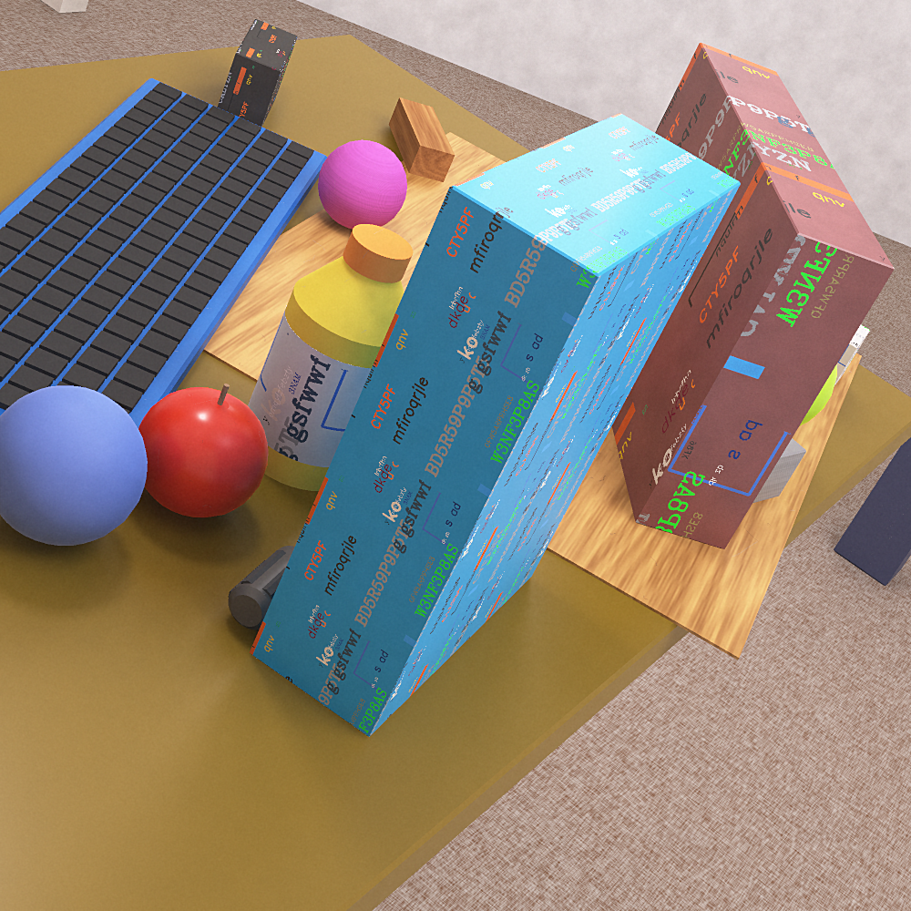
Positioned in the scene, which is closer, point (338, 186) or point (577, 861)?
point (338, 186)

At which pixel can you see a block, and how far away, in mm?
(421, 139), 1159 mm

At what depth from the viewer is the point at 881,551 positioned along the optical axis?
2.460m

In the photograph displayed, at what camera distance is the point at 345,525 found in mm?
637

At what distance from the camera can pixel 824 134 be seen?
374.1 centimetres

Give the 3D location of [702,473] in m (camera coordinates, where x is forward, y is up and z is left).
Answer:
(0.871, -0.009, -0.132)

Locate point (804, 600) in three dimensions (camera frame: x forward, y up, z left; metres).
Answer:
(2.350, -0.209, -0.503)

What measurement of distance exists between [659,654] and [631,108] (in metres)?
3.037

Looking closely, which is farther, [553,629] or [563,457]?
[553,629]

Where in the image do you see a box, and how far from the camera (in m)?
(257,72), 1.088 m

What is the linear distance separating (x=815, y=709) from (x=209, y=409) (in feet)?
5.155

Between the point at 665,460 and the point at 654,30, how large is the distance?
2.931 m

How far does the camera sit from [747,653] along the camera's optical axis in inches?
85.77

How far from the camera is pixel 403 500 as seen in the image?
0.621 metres

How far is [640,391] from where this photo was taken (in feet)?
3.074

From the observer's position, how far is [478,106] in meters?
3.513

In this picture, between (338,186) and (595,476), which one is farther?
(338,186)

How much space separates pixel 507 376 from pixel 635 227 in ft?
0.252

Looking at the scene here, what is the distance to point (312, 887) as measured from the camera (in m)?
0.592
